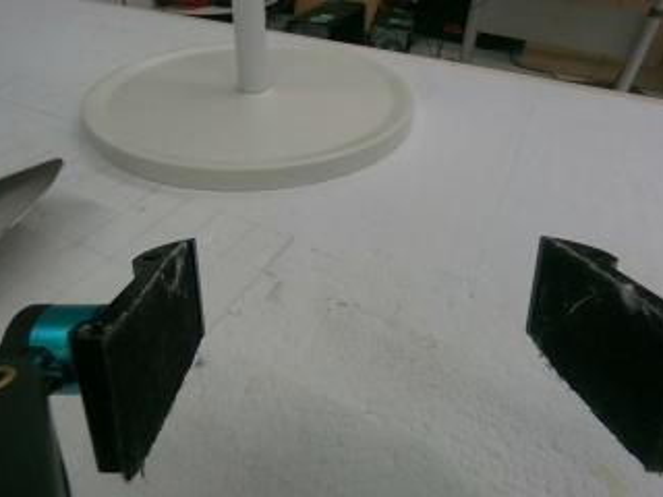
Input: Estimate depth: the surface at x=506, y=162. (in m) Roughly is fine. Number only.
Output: 0.25
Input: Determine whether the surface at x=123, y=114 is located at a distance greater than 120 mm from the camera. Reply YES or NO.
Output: YES
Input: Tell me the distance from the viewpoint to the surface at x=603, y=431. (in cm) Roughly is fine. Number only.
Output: 13
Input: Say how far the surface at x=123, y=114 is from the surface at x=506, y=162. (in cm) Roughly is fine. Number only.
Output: 22
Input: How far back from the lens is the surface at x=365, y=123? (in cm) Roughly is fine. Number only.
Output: 26
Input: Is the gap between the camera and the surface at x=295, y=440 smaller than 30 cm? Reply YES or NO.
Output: YES
